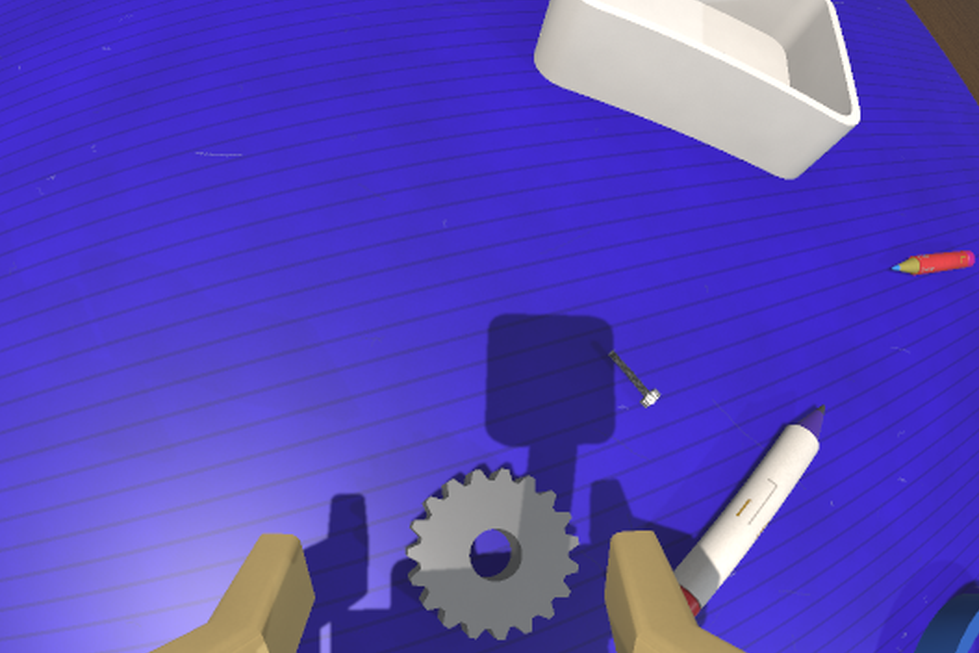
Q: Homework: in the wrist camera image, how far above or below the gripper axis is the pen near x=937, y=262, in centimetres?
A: Up by 4.7 cm.
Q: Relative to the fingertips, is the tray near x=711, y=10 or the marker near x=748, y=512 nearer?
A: The marker.
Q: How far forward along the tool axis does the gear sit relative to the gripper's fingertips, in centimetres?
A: Around 3.2 cm.
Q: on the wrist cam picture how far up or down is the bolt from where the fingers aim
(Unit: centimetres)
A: Up by 1.0 cm.
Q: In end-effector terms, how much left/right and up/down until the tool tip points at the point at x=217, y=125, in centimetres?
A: Left by 9.8 cm, up by 10.0 cm.
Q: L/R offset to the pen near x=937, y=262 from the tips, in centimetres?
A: Right by 24.5 cm.
